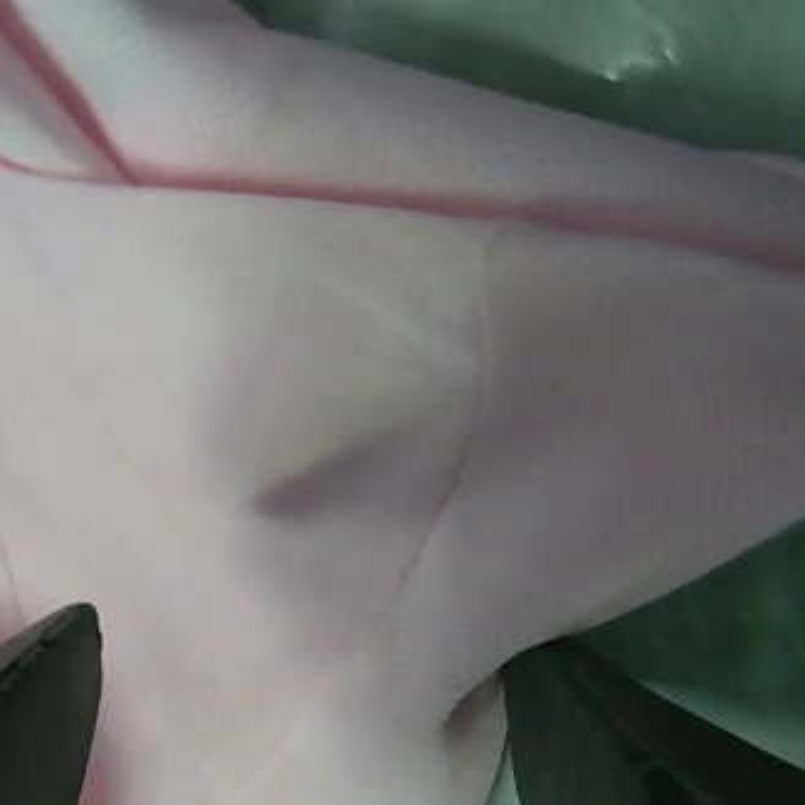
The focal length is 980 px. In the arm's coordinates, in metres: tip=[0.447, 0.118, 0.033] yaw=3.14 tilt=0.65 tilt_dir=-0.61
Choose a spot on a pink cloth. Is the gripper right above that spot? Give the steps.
Pink cloth: pixel (35, 285)
Where the gripper would land: (333, 597)
Offset right in the image ≈ -0.057 m
Offset up in the image ≈ 0.043 m
Image right, in the arm's axes = (cos(yaw), sin(yaw)) = (cos(3.14), sin(3.14)) = (-1.000, 0.002)
Image up, in the arm's axes = (-sin(yaw), cos(yaw)) = (-0.002, -1.000)
Move = offset right × image right + offset up × image up = -0.057 × (-1.000, 0.002) + 0.043 × (-0.002, -1.000) = (0.057, -0.043) m
New position = tip + move = (0.447, 0.118) + (0.057, -0.043) = (0.504, 0.075) m
Distance to move = √(0.057² + (-0.043)²) = 0.071 m
Lined up (within 0.02 m)? 0.071 ≥ 0.02, so no
